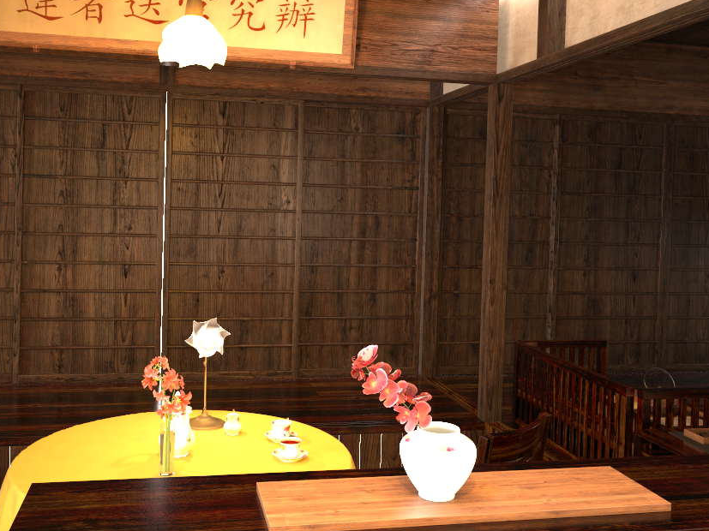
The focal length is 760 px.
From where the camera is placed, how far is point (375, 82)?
5.44m

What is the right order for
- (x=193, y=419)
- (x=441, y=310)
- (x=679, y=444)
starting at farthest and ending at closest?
(x=441, y=310) > (x=193, y=419) > (x=679, y=444)

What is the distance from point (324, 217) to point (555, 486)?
12.0 ft

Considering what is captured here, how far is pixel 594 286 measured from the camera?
6.02 meters

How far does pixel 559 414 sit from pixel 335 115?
2.64 m

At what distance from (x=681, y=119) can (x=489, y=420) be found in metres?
3.10

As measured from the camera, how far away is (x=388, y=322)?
5.69 metres

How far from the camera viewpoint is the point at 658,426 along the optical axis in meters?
3.41

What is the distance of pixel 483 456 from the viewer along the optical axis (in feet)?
8.36

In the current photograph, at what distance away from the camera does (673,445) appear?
3.14m

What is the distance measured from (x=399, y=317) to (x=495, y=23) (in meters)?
2.26

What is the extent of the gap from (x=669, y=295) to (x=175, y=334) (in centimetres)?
387

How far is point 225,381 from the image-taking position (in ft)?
17.5

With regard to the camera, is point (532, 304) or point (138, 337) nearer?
point (138, 337)

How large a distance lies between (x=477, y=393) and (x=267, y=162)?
2.16 metres

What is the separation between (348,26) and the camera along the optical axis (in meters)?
4.14

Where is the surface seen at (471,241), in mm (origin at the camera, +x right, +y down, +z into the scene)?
(884, -186, 5774)

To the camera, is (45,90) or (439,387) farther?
(439,387)

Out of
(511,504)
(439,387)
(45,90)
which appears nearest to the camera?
(511,504)

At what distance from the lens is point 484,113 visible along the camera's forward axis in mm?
5710

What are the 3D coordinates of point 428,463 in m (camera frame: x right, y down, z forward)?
(0.17, 0.47, 1.84)

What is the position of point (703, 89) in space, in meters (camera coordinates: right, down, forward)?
(2.77, -1.40, 6.08)

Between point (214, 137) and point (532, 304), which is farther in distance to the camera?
point (532, 304)
